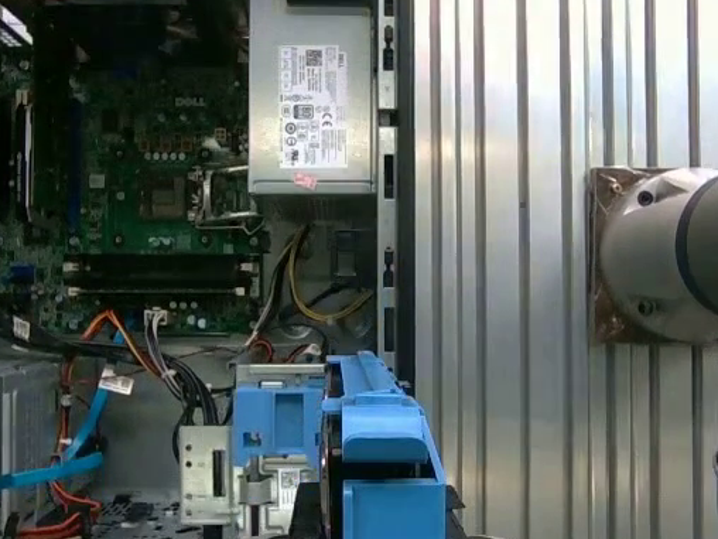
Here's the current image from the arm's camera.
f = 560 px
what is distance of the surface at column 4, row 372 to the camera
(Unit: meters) 0.350 meters
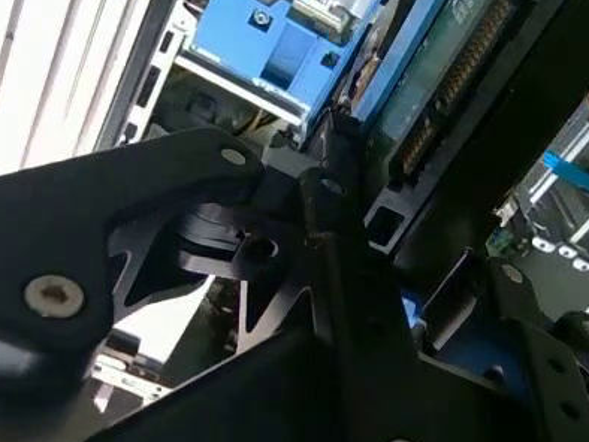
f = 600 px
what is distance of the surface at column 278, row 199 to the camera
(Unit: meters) 0.118 meters
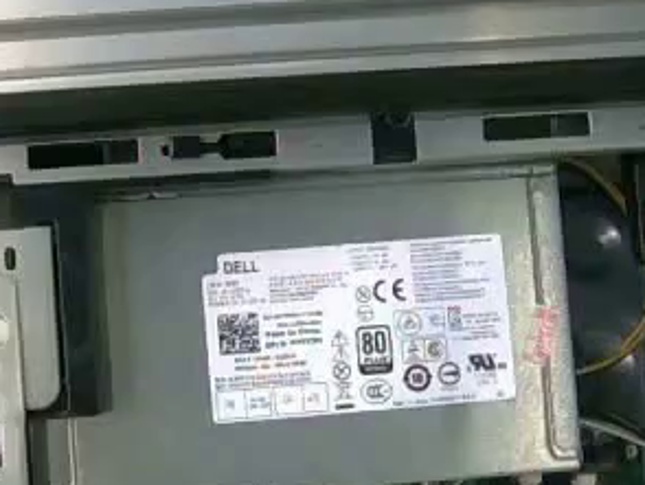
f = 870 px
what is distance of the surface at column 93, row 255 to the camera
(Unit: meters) 0.212 meters
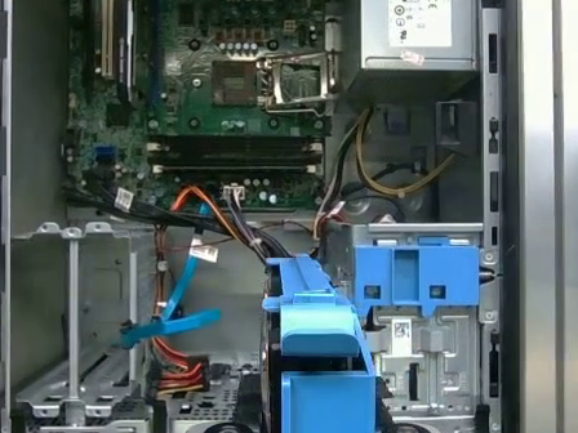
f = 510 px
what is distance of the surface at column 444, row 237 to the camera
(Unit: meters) 0.342 meters
